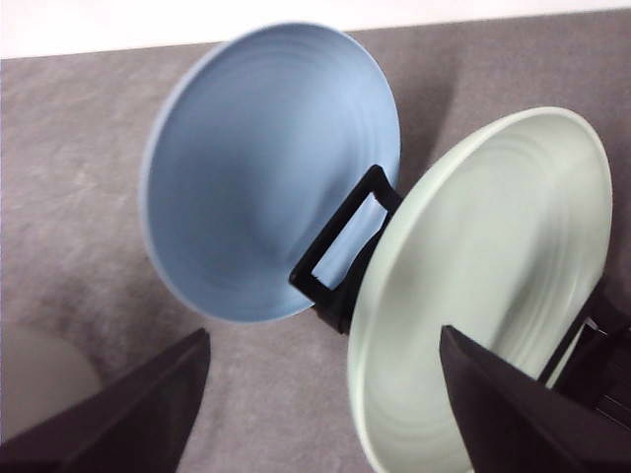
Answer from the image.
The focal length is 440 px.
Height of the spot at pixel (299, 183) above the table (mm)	83
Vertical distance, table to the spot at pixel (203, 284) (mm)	107
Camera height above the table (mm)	343
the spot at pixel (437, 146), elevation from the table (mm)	0
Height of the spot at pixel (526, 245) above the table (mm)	77
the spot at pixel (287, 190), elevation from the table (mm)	87
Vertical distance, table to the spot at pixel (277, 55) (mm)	163
